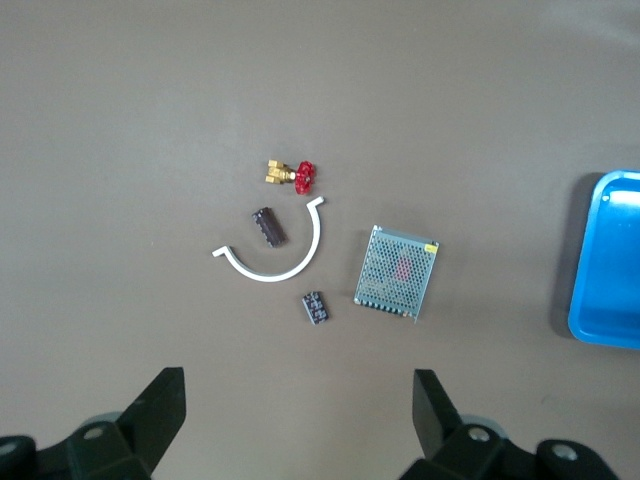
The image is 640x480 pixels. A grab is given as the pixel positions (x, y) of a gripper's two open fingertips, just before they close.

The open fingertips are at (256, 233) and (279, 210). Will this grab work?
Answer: Yes

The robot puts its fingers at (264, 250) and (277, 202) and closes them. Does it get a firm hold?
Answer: No

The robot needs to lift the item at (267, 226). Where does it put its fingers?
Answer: [[259, 233], [282, 219]]

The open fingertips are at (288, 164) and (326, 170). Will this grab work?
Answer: Yes

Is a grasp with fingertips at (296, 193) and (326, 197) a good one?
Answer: No

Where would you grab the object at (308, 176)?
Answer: [[292, 176], [319, 179]]

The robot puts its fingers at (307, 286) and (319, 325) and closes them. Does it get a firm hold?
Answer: Yes

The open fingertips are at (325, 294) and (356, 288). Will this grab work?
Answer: No

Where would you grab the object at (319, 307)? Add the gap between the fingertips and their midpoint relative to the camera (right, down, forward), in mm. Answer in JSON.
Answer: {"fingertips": [[303, 310], [329, 299]], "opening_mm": 47, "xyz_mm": [-12, 101, 640]}

